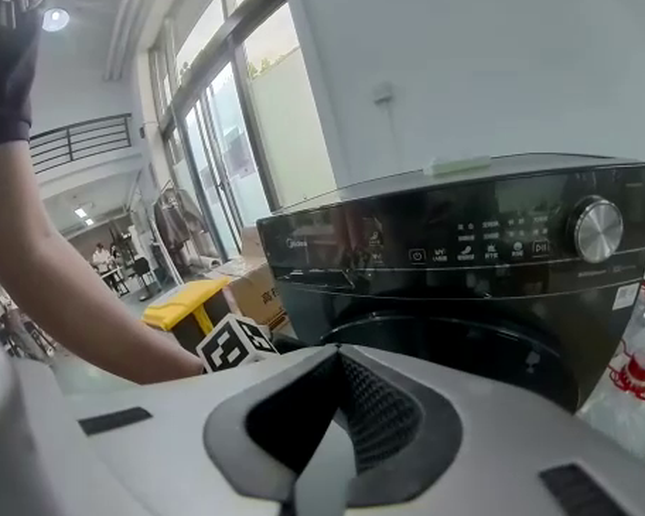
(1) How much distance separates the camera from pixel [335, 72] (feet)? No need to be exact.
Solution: The distance from the camera to pixel [335, 72] is 3 feet.
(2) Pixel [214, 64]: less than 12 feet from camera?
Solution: yes
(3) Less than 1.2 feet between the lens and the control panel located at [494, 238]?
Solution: yes
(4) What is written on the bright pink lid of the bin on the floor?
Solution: The bin's lid is yellow, not pink.
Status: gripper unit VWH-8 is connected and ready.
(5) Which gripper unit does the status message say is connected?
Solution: Unit VWH-8
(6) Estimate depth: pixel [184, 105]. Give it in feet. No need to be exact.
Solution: The camera's distance to pixel [184, 105] comes out to 8 feet.
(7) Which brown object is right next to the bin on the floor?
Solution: A cardboard box
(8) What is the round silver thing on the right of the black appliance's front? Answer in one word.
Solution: Knob
